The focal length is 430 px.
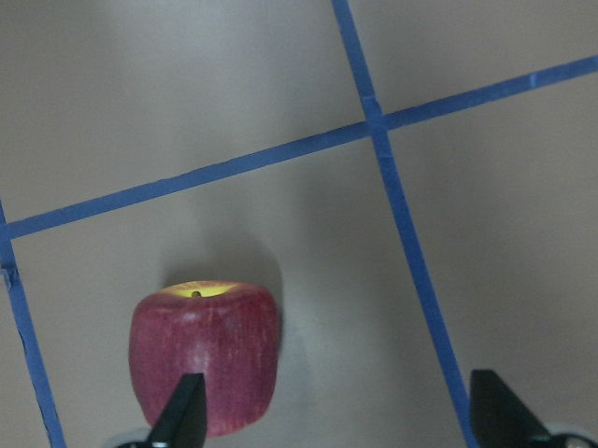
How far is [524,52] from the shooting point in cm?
25.6

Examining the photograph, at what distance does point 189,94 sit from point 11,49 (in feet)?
0.364

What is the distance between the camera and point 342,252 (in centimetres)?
25.5

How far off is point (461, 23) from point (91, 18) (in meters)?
0.221

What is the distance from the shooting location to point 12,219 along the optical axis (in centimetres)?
25.6

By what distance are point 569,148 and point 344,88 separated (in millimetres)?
138

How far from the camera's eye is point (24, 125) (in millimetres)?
258

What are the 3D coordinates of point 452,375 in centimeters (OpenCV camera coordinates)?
(8.8, 8.8, 25.3)

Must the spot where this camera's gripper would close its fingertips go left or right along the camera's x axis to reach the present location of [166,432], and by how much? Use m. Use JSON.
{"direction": "left", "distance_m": 0.047}

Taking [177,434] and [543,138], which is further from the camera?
[543,138]

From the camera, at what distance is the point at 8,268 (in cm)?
25.6

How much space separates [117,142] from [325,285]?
0.492ft

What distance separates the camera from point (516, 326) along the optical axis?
0.253 meters

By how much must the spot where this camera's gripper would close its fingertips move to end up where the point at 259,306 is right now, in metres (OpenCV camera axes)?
(-0.033, -0.017, 0.054)

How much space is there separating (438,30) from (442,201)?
101mm

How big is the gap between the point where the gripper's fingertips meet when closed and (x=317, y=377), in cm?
9.8

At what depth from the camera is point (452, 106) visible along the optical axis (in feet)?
0.838

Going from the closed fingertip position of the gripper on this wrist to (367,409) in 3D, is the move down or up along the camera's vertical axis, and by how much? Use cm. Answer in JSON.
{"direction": "down", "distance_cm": 5.0}

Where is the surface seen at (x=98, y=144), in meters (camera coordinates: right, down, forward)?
(-0.121, -0.049, 0.257)

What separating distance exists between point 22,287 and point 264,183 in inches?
6.15

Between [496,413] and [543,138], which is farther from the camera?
[543,138]

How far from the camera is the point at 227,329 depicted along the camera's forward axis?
0.199 m

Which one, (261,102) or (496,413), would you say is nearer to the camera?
(496,413)

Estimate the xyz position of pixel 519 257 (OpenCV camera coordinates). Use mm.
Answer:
(128, 18, 255)

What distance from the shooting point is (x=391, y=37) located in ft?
0.842
